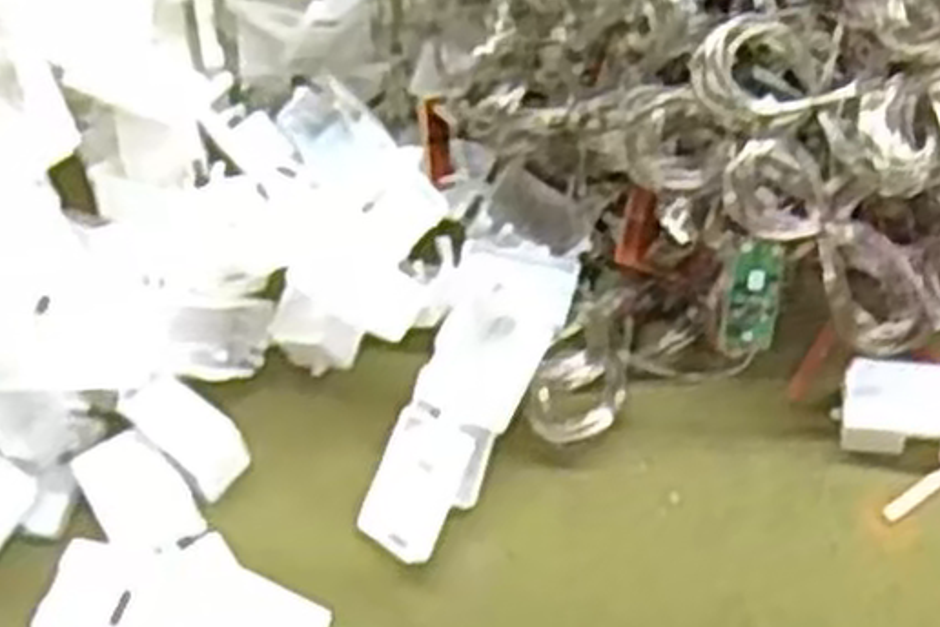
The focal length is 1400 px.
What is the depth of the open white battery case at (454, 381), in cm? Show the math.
Edge pixels: (532, 245), (404, 563)
Actual span: about 7.3 cm
Span in the image = sqrt((532 - 404)^2 + (563 - 245)^2) = 343 px
Distance = focal length * actual span / span in the image = 1400 * 7.3 / 343 = 29.8 cm
